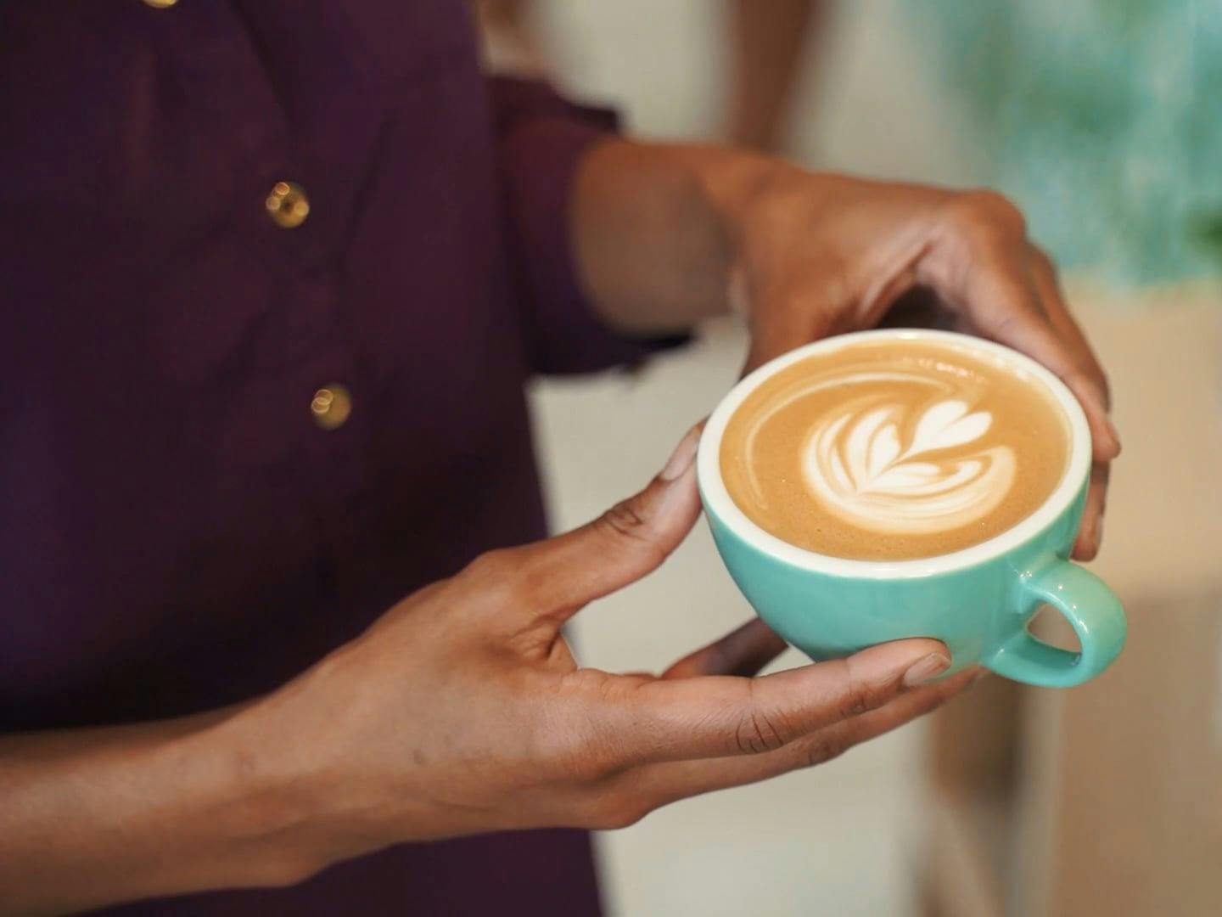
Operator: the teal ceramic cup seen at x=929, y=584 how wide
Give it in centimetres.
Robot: Approximately 8.7 centimetres.
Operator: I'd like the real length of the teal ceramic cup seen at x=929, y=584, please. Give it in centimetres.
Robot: Approximately 12.4 centimetres.
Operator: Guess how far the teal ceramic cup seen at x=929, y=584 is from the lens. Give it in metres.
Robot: Approximately 0.616 metres.
